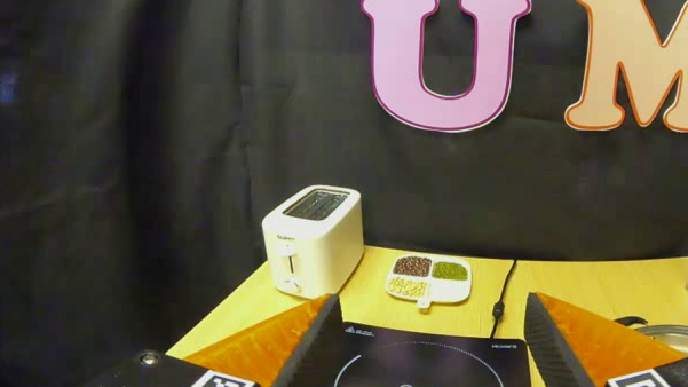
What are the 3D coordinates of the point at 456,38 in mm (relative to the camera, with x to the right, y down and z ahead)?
(185, -302, 553)

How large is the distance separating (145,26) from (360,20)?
0.42 m

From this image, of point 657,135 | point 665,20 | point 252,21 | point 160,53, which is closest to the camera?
point 665,20

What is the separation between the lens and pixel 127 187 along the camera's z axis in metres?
0.61

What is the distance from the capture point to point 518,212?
64.7cm

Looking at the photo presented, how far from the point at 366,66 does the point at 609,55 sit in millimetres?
443

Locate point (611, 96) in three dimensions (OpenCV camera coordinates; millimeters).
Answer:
(449, -175, 477)

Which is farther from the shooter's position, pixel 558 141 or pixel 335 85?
pixel 335 85

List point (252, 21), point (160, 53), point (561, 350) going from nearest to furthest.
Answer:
point (561, 350) < point (160, 53) < point (252, 21)

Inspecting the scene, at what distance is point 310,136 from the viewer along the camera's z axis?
0.74 metres

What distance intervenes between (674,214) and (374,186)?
2.116 ft

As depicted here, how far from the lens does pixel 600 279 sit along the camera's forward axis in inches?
22.56

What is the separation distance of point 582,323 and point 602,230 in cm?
65.6

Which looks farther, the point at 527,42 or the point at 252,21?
the point at 252,21

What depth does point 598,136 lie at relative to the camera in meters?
0.53

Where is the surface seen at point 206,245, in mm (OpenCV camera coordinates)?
(-313, 140, 783)

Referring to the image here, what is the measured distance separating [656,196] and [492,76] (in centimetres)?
43.8

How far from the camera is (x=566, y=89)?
51.3cm

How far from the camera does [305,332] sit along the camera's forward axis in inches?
5.05

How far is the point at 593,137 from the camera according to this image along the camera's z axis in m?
0.53

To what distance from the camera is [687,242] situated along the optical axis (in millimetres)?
541

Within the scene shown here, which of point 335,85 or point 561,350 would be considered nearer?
point 561,350

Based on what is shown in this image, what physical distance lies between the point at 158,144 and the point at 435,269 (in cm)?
59.6
